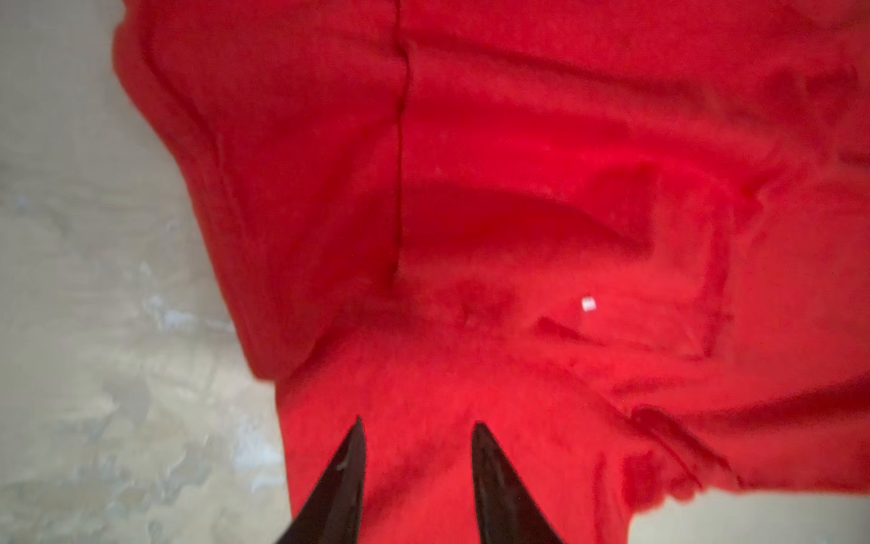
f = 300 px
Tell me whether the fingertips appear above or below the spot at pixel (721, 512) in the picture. Above.
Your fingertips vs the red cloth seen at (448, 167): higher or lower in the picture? Lower.
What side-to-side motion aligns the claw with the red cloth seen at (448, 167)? Right 1.3 cm.
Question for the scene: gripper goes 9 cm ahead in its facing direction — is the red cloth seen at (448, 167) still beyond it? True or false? False.
